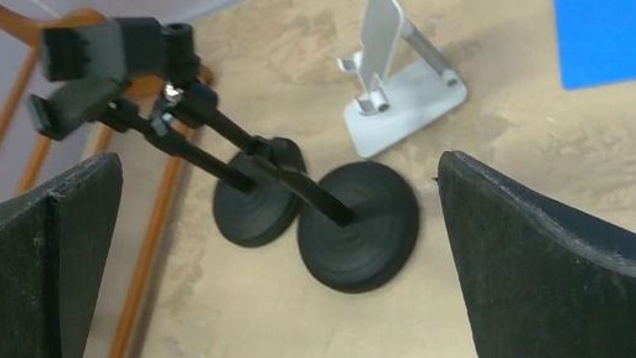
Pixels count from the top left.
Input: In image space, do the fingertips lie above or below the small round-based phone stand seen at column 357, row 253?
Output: above
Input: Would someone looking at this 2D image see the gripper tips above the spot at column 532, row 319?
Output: yes
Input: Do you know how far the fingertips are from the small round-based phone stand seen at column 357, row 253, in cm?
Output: 30.2
